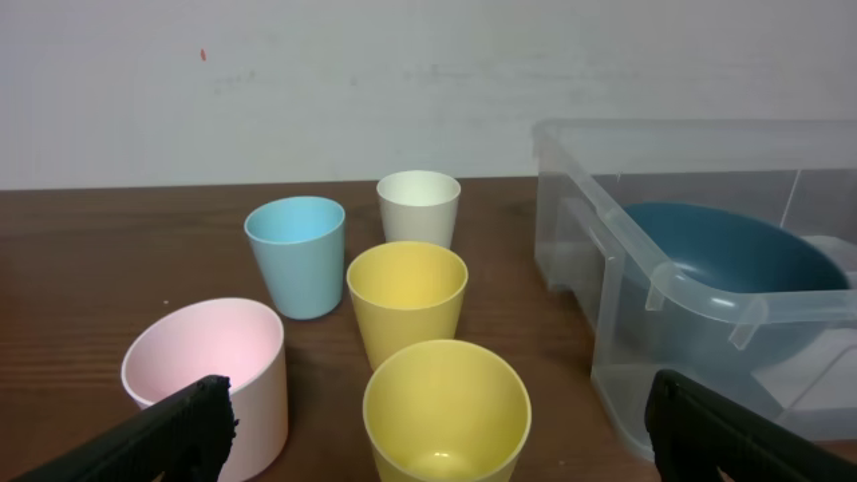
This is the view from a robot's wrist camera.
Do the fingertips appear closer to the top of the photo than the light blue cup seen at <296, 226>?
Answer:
no
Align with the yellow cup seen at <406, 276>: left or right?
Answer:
left
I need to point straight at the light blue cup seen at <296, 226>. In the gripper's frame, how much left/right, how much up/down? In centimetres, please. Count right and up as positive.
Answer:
[-11.3, -7.7]
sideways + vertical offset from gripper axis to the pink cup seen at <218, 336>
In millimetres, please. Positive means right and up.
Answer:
[-126, -93]
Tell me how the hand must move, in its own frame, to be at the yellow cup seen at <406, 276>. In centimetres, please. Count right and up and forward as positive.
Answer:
[-1.8, -9.0, 20.3]
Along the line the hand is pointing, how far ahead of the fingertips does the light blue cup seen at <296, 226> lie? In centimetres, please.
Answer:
26.2
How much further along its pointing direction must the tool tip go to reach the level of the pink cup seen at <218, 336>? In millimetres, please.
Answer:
136
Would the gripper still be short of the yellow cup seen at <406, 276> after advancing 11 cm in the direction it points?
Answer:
yes
